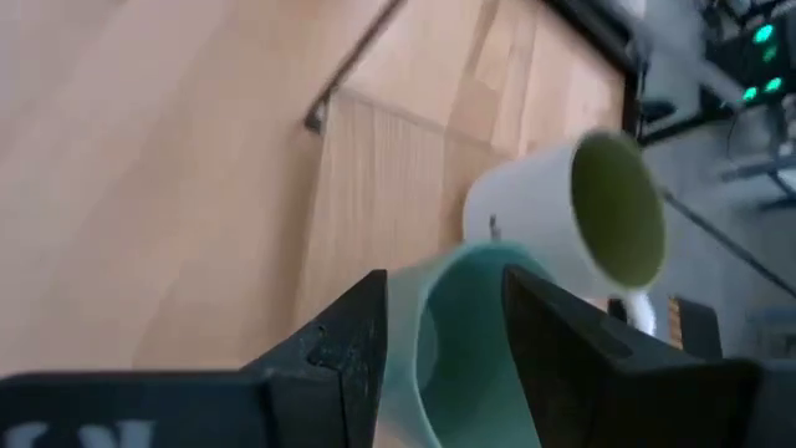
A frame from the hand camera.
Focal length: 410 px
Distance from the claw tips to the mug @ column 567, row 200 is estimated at 12.6cm.
